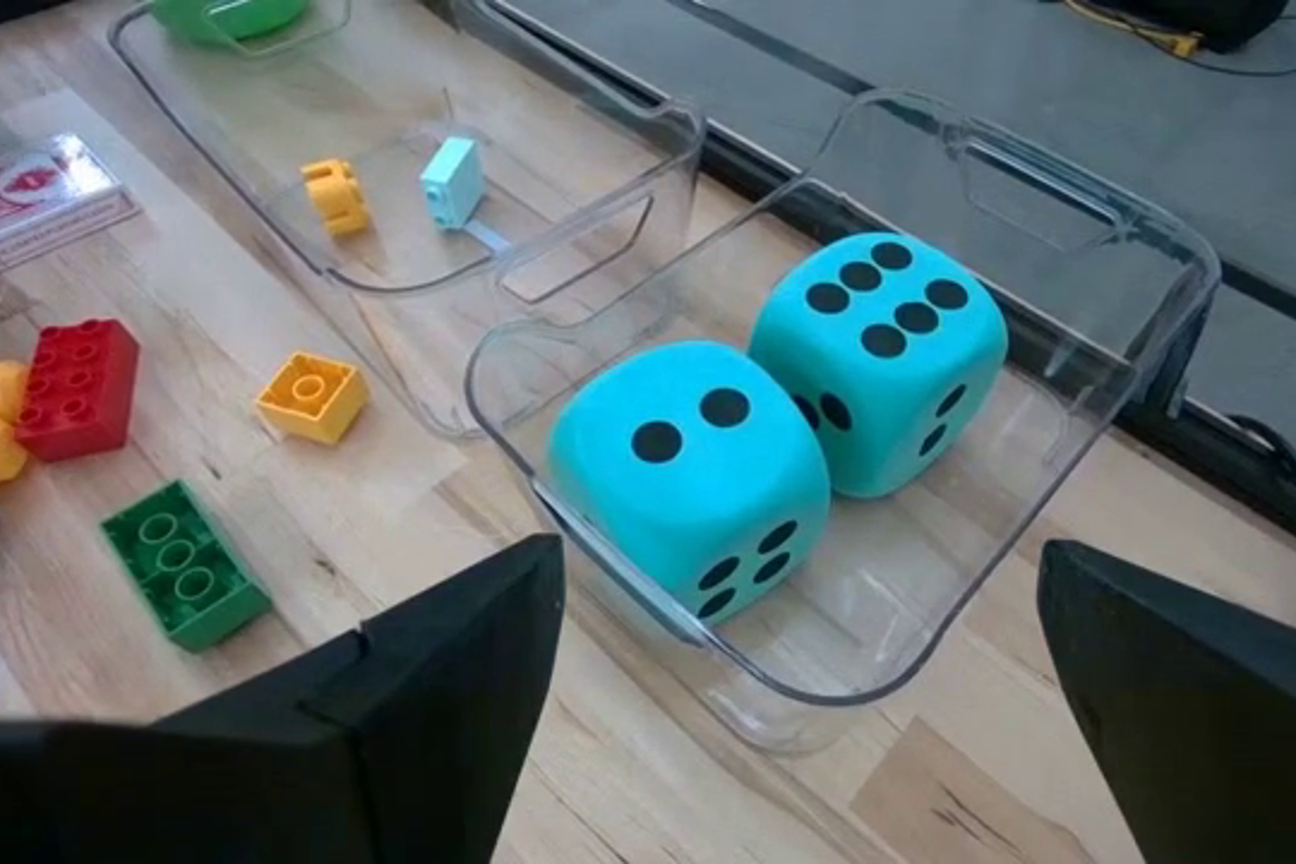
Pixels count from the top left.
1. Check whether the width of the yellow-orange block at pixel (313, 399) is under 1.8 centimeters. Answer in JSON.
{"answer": false}
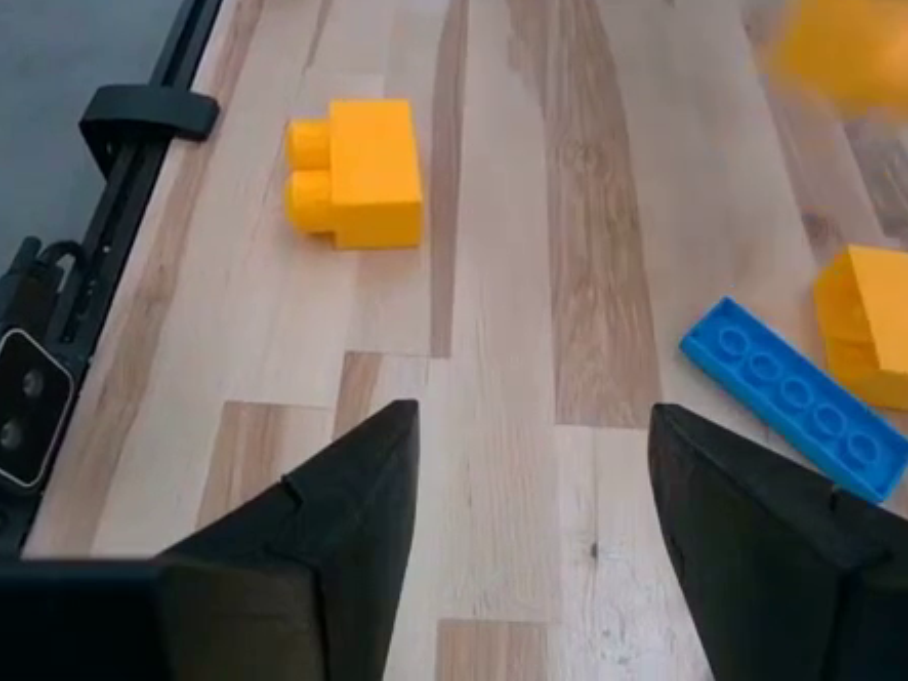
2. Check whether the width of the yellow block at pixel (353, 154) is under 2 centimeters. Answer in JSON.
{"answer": false}
